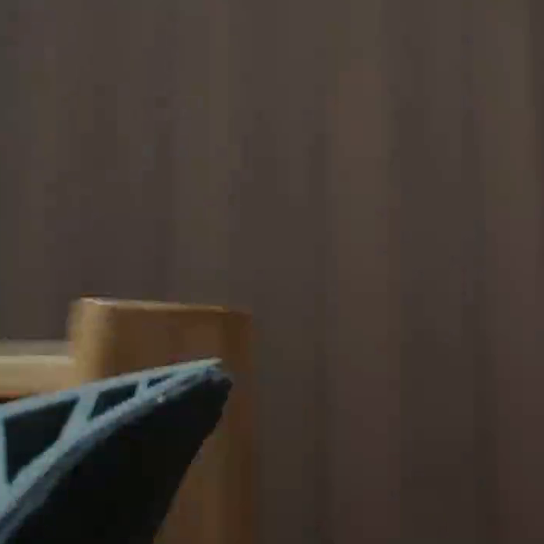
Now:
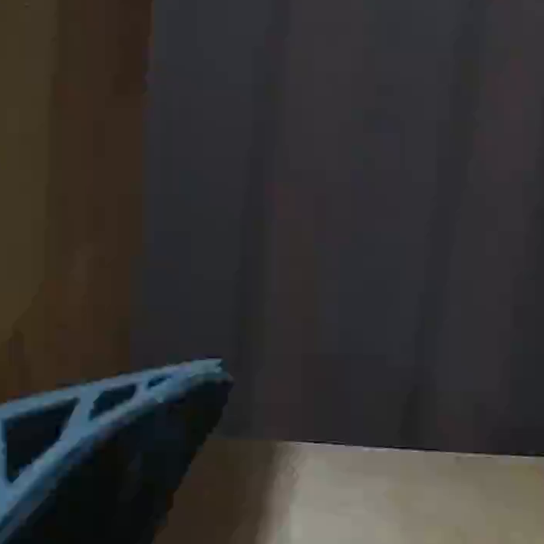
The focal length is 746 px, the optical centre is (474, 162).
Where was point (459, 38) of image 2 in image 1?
[477, 427]
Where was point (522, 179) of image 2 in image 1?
out of view
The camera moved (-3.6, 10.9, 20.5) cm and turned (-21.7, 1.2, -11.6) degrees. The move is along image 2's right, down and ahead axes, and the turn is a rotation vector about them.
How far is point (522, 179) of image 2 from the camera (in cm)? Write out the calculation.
Same point in image 1: out of view, so can't triangulate
Estimated depth ≈ 95.6 cm
